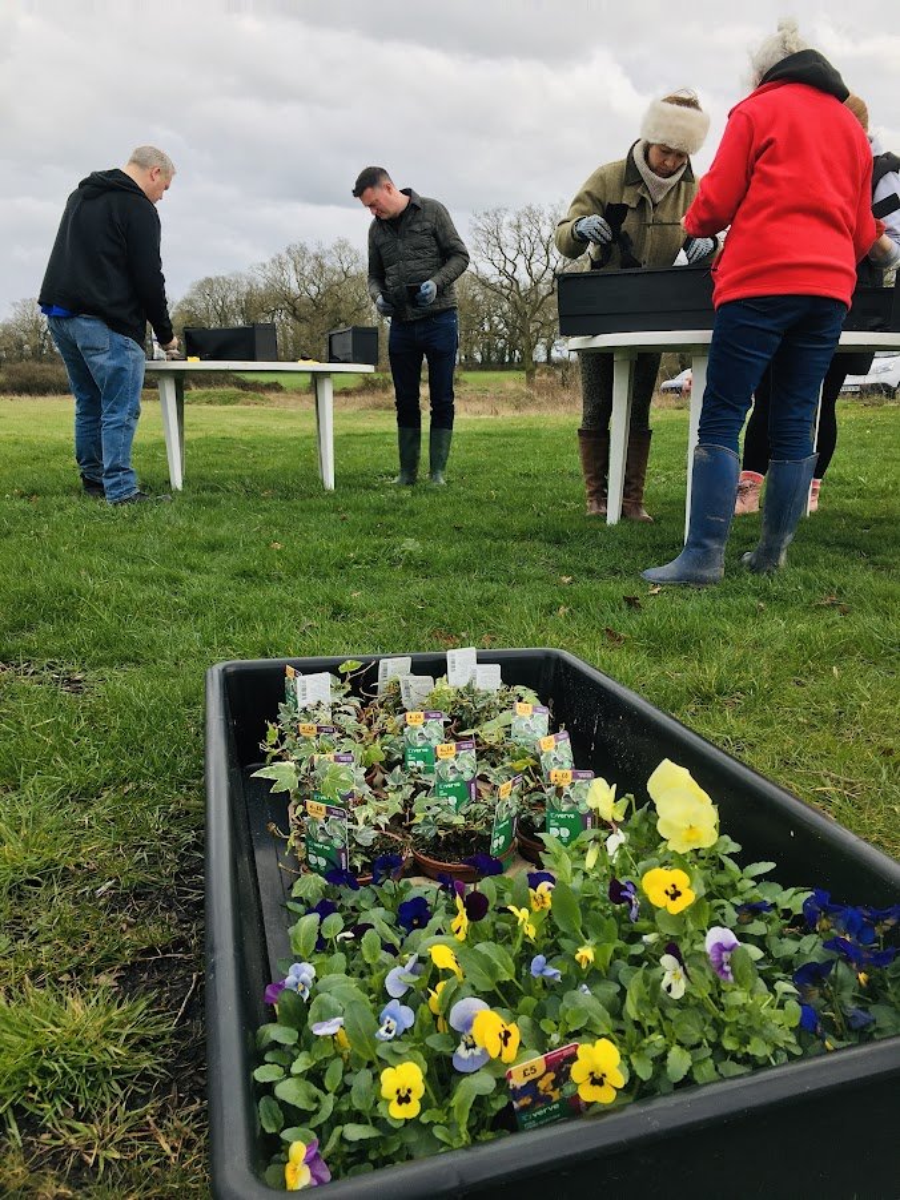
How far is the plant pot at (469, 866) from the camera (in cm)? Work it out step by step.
Opposite edges: (413, 864), (516, 859)
Actual size ≈ 17.3 cm
Apparent size = sqrt((516 - 413)^2 + (864 - 859)^2) = 103 px
Focal length ≈ 900 px
Depth = focal length * actual size / apparent size = 900 * 17.3 / 103 = 151.2 cm
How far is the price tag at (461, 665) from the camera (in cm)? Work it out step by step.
Opposite edges: (461, 648), (461, 687)
Actual size ≈ 8.4 cm
Apparent size = 687 - 648 = 39 px
Depth = focal length * actual size / apparent size = 900 * 8.4 / 39 = 193.8 cm
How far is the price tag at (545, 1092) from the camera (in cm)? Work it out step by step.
Opposite edges: (506, 1076), (578, 1057)
Actual size ≈ 7.2 cm
Apparent size = sqrt((578 - 506)^2 + (1076 - 1057)^2) = 74 px
Depth = focal length * actual size / apparent size = 900 * 7.2 / 74 = 87.6 cm
